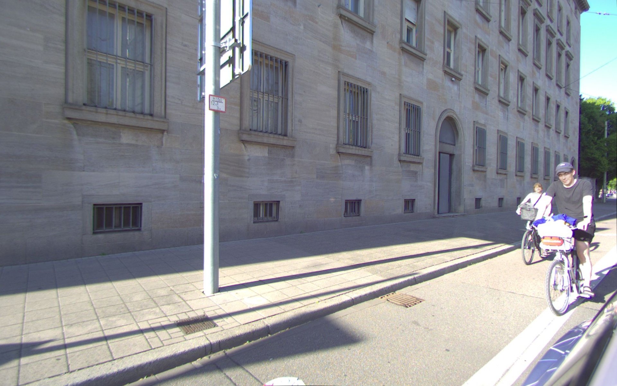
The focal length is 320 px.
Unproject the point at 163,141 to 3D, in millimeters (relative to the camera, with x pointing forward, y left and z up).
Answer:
(6511, 2877, 940)

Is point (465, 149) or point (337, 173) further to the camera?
point (465, 149)

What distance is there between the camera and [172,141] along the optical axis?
6.64 metres

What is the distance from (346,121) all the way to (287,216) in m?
3.56

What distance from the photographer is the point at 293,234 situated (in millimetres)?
8450

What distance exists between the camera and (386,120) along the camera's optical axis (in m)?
11.4

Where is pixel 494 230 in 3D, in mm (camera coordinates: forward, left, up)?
(10556, -6277, -1322)

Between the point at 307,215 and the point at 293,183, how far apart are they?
1.00m

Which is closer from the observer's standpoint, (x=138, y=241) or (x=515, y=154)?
(x=138, y=241)

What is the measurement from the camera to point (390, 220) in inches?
455

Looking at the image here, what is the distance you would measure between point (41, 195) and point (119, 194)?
112 cm

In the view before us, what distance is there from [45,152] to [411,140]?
11.7 m

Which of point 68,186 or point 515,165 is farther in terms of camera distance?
point 515,165

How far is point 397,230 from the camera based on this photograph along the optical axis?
9703mm

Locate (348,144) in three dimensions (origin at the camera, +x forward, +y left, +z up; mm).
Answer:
(9953, -1378, 1340)

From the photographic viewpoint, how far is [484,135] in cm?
1685

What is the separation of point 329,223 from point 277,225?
194cm

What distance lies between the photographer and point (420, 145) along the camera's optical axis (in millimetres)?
12861

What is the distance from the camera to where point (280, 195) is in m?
8.43

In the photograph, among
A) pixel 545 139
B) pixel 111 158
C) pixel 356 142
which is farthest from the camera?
pixel 545 139

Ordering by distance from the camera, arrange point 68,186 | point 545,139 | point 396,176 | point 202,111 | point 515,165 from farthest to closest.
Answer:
point 545,139
point 515,165
point 396,176
point 202,111
point 68,186

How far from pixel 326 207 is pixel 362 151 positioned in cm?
232

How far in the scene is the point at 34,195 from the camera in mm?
5222
